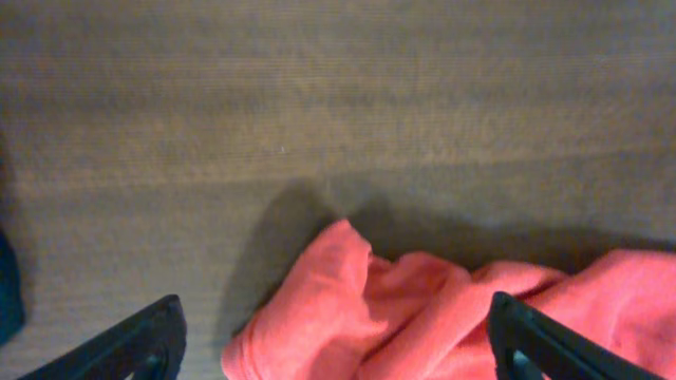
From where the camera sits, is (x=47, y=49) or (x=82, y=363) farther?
(x=47, y=49)

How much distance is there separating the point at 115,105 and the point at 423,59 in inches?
6.71

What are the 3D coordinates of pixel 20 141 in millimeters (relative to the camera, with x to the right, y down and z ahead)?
(-163, -25, 174)

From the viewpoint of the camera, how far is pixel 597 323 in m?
0.17

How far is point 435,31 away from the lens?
0.20 meters

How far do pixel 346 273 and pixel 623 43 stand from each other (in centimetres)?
22.4

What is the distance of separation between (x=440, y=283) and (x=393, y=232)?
0.130ft

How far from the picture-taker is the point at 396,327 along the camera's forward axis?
159mm

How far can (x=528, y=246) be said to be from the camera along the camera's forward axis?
0.663 ft

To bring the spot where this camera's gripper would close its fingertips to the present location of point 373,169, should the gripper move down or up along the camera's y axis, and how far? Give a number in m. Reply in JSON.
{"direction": "up", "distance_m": 0.046}

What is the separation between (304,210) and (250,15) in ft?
0.37

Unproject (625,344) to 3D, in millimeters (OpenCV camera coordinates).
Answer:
(158, 85, 186)

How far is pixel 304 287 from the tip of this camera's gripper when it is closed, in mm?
63

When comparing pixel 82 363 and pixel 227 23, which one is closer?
pixel 82 363

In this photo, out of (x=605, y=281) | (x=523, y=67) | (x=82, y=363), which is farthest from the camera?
(x=523, y=67)

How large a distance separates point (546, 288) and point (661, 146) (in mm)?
132

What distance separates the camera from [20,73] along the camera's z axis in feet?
0.57

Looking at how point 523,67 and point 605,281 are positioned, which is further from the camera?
point 523,67

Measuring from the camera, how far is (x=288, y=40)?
190mm

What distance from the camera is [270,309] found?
160 mm

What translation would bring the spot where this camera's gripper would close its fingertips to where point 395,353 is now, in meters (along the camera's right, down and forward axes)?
(0.026, 0.038, 0.055)

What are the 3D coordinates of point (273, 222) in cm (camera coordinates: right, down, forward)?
(-3.6, 1.7, 18.7)

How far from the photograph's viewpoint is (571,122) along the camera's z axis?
0.21 m

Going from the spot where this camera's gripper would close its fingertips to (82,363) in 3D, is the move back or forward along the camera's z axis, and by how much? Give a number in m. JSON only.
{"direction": "back", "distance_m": 0.035}

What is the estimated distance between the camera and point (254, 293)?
0.606 ft

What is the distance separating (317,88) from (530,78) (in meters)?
0.13

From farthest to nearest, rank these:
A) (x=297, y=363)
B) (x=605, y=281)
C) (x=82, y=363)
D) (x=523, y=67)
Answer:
(x=523, y=67)
(x=605, y=281)
(x=297, y=363)
(x=82, y=363)
